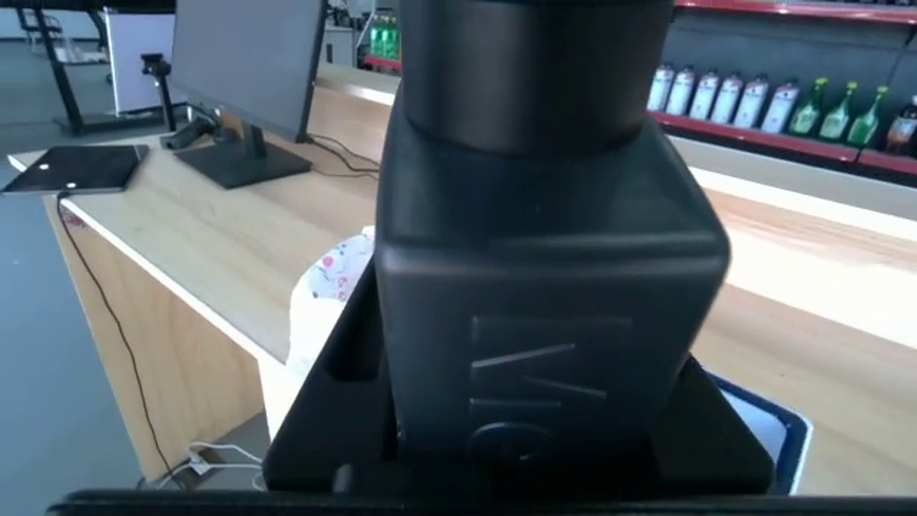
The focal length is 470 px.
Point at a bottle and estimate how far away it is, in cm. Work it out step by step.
Pixel: (864, 126)
Edges: (855, 144), (884, 87)
Size in pixels = √((884 - 855)² + (144 - 87)²) = 64 px
True size ≈ 22.1 cm
Distance from the camera = focal length × true size / size in pixels = 470 × 22.1 / 64 = 162.3 cm
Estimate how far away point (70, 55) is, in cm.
377.9
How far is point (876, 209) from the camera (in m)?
0.482
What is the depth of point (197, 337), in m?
1.253
